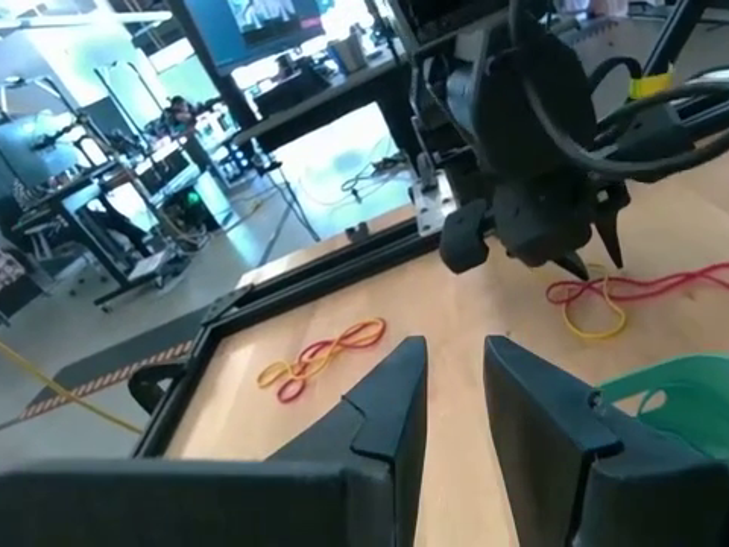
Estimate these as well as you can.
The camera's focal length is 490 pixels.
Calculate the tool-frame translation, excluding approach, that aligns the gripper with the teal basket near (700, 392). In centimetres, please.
right 12.3 centimetres and down 7.3 centimetres
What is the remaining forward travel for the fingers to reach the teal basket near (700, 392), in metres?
about 0.101 metres
